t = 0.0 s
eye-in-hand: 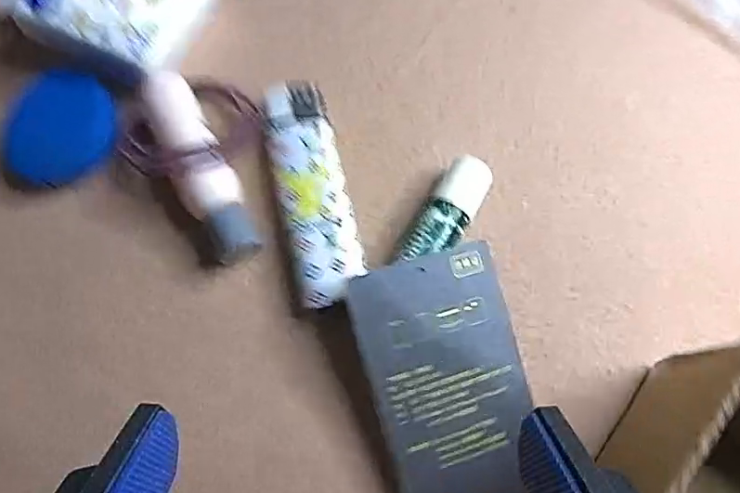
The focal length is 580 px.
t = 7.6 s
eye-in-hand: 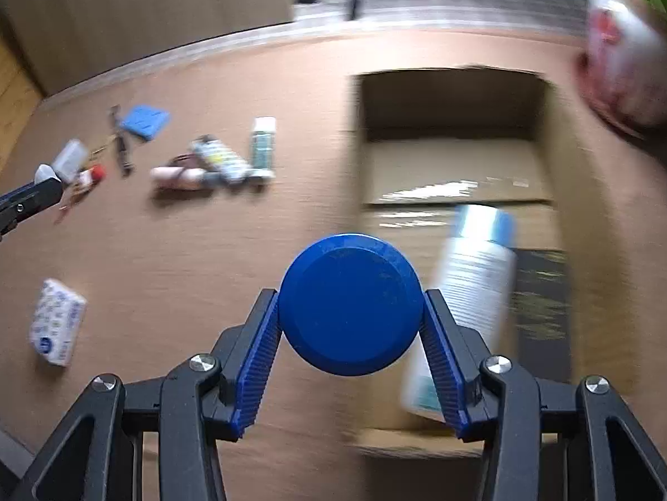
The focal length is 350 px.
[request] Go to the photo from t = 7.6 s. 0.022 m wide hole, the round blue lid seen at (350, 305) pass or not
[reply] no
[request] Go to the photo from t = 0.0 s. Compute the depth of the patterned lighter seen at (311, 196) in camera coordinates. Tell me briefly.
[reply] It's about 0.186 m away.
